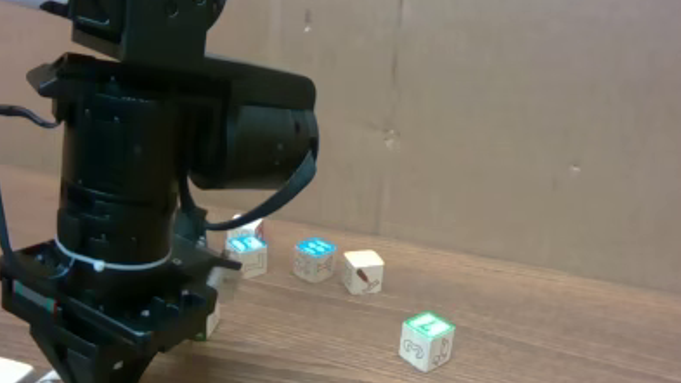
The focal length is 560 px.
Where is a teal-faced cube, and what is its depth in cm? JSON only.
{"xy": [316, 252], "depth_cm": 53.3}
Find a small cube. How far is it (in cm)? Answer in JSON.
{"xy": [427, 331], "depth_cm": 41.9}
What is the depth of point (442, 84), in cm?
57.1
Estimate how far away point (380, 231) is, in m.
0.657
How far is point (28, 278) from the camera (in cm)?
28.4
